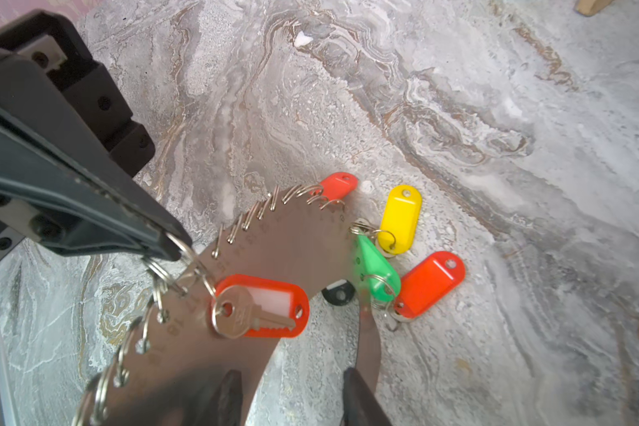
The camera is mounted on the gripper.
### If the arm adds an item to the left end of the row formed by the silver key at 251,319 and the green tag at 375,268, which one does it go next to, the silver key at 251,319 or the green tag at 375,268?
the silver key

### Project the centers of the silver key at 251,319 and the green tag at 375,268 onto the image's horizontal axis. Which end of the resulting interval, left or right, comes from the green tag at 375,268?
right

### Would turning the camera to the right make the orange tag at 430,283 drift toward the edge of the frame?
no

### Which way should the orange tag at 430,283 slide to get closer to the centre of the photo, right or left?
left

